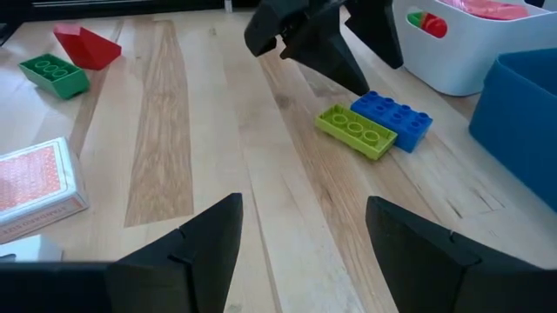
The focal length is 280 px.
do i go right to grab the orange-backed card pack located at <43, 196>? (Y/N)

N.

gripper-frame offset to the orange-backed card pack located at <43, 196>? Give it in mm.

Left: 163 mm, down: 32 mm, forward: 65 mm.

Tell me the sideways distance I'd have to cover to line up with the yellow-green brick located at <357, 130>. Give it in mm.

Right: 58 mm.

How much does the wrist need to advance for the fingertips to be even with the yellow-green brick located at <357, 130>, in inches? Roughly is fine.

6 in.

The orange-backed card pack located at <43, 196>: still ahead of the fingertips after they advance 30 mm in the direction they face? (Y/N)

Y.

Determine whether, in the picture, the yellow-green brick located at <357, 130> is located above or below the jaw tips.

Above.

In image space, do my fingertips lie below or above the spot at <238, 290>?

Above.

